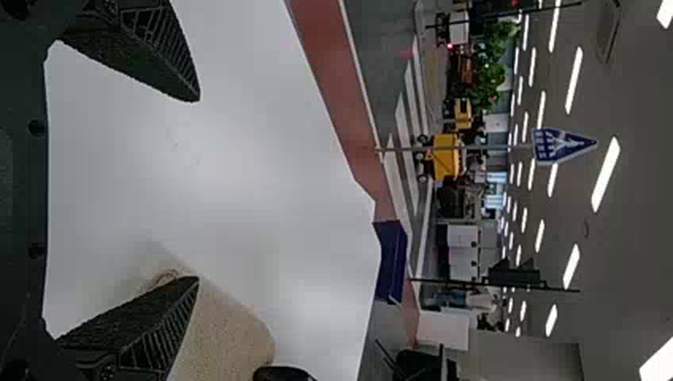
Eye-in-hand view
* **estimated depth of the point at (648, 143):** 3.51 metres
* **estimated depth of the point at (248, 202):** 0.40 metres
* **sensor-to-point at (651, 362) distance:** 3.49 metres
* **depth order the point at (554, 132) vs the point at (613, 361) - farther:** the point at (613, 361)
